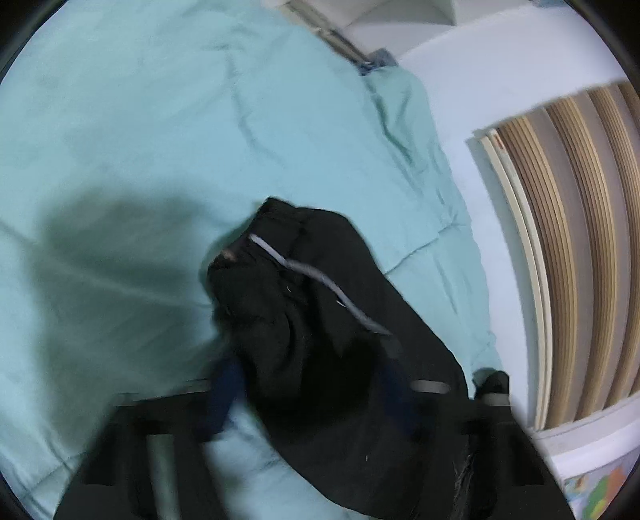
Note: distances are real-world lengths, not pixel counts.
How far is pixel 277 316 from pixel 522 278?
779 mm

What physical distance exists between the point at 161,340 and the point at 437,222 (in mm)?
515

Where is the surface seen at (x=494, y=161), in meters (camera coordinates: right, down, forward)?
(0.461, -0.287, 0.463)

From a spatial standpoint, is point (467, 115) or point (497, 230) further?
point (497, 230)

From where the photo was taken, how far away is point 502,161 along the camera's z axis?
45.2cm

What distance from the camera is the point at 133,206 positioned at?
8.5 cm

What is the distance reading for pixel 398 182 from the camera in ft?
1.14

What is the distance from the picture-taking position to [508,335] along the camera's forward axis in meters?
0.64

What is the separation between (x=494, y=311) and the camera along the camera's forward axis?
64.7cm

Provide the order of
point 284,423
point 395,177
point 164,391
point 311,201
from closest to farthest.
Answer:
1. point 164,391
2. point 284,423
3. point 311,201
4. point 395,177

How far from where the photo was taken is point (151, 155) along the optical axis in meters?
0.09

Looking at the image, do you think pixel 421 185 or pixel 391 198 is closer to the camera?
pixel 391 198

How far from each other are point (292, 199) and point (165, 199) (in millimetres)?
90

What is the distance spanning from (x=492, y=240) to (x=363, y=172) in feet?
1.81

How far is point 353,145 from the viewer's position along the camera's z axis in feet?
0.85

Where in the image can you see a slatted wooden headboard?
[579,239]

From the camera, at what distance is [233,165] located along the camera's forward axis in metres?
0.13

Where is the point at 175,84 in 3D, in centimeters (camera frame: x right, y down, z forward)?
(-8.5, -11.5, 10.0)
